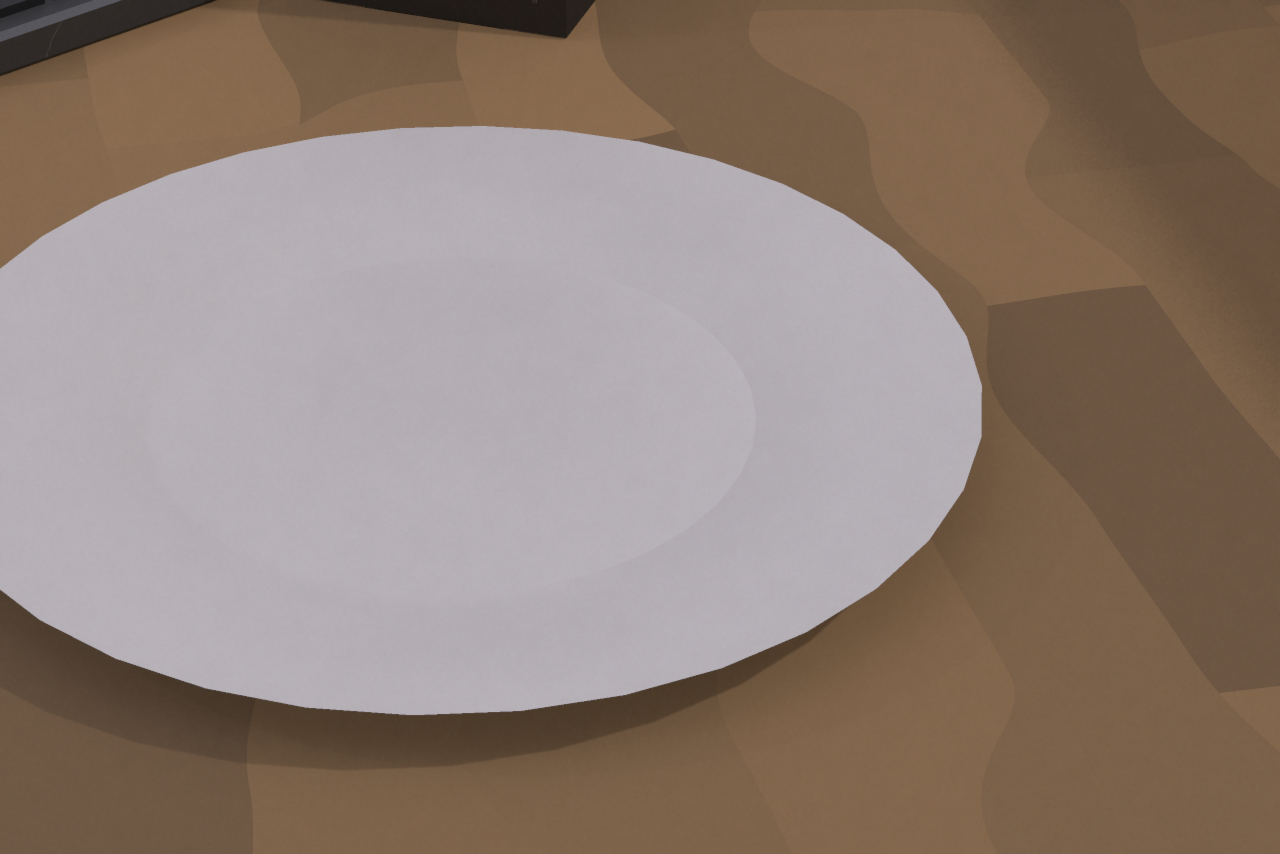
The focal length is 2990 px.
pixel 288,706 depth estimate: 645 mm
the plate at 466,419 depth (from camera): 731 mm
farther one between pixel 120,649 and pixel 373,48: pixel 373,48
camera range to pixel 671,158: 820 mm
